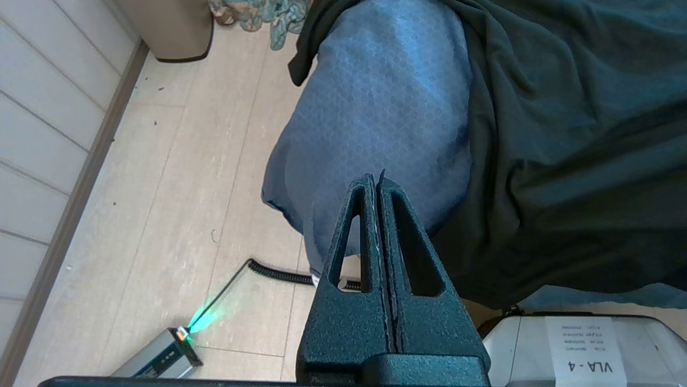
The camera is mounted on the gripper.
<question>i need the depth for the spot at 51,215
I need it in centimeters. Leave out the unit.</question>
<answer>98.2</answer>
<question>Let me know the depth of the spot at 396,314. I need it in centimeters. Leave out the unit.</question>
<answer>7.8</answer>
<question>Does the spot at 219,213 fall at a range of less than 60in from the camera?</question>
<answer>Yes.</answer>
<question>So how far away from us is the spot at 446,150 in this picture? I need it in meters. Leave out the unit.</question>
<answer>0.279</answer>
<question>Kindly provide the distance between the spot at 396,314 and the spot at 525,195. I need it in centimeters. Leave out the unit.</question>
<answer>21.0</answer>
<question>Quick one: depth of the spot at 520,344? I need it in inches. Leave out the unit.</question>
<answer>20.1</answer>
